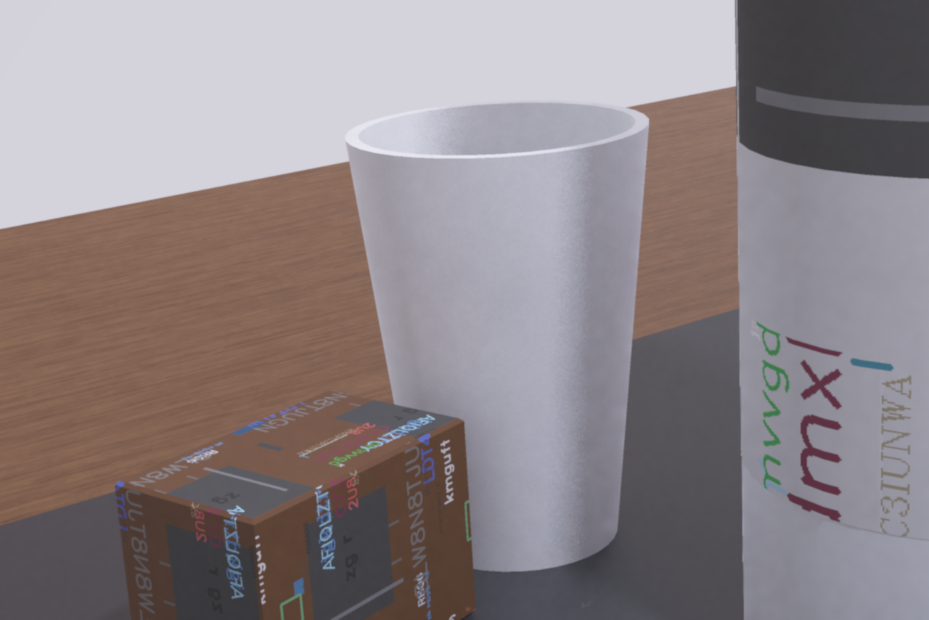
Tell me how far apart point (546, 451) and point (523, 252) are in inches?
1.88

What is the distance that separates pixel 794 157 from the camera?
30.2cm

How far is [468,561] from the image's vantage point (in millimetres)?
370

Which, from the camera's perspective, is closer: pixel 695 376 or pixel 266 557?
pixel 266 557

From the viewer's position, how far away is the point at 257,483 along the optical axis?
0.334 meters

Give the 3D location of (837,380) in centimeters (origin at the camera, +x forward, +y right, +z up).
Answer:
(30.5, 6.6, -1.2)

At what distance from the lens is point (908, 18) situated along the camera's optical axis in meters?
0.280

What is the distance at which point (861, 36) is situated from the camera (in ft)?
0.936

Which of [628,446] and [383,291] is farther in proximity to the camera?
[628,446]

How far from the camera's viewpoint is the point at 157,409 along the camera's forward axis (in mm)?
3200

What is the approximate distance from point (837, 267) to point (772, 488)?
0.050 metres

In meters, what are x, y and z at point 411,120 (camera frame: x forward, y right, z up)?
(0.413, -0.013, 0.045)

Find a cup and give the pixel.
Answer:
[512, 303]

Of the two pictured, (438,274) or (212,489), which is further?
(438,274)

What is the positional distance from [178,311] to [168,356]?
1.084 feet

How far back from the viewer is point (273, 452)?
34.9cm

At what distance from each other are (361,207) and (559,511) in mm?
81

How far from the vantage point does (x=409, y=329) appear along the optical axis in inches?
15.01
